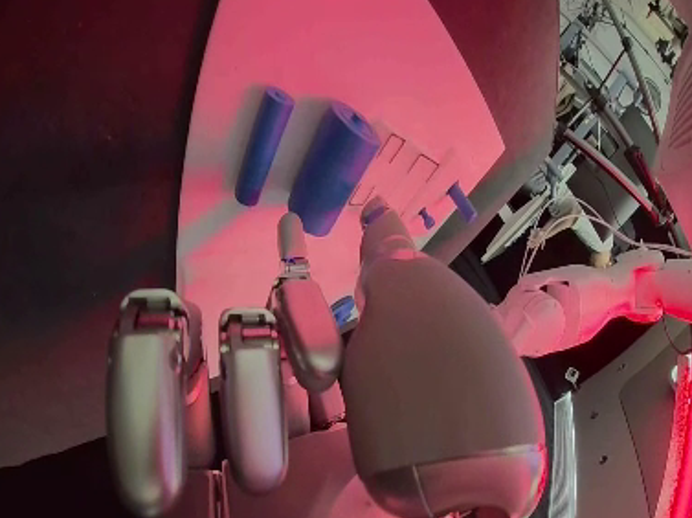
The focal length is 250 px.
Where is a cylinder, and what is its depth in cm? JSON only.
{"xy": [344, 146], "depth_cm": 11.7}
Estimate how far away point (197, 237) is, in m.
0.14
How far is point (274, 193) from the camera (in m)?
0.15
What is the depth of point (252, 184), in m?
0.12
